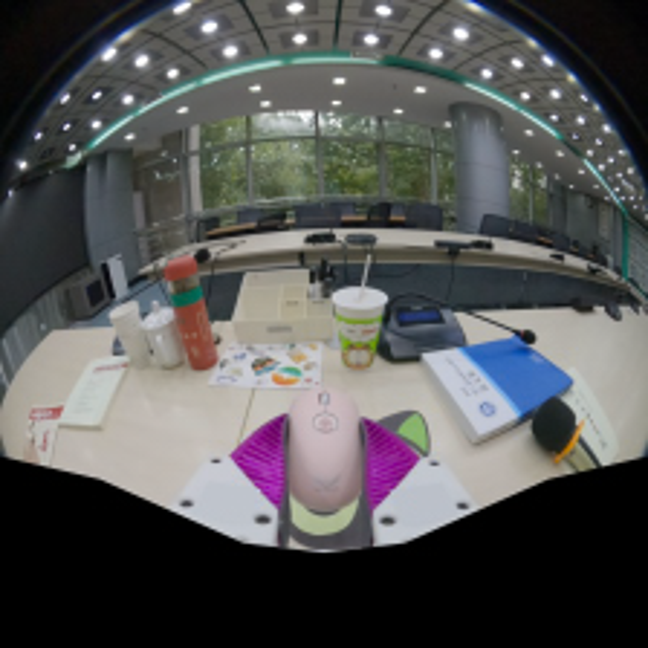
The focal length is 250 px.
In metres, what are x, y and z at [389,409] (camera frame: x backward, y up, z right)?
(-0.363, -0.131, 0.099)

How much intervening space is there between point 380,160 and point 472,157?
87.24 inches

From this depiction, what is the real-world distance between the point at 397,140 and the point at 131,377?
5841mm

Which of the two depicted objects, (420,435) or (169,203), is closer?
(420,435)

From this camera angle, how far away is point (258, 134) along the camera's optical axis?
3.886 m

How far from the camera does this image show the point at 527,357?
0.390 meters

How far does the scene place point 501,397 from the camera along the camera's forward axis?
314 millimetres

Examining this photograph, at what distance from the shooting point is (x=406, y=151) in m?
4.302

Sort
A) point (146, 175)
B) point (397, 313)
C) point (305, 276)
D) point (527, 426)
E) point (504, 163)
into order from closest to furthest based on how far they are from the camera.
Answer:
1. point (527, 426)
2. point (397, 313)
3. point (305, 276)
4. point (504, 163)
5. point (146, 175)

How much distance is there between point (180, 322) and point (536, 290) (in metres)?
3.075

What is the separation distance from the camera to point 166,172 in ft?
12.424

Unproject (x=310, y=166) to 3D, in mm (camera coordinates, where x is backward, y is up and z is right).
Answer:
(-4380, 3146, -269)

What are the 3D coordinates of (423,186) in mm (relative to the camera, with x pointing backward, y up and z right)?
(-4675, 3006, 2187)

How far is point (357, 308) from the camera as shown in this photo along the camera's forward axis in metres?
0.381

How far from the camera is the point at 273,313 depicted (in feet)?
1.814

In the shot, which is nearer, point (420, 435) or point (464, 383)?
point (420, 435)

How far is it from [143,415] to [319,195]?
511.9 cm

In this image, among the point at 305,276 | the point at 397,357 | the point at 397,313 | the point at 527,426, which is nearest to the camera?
the point at 527,426

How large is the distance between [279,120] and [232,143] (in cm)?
104.4

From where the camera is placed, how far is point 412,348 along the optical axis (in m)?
0.468

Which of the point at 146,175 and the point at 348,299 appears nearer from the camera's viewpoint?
the point at 348,299

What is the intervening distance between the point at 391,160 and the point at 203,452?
5.724 meters

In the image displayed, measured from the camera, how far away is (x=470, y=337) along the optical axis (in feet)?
1.756
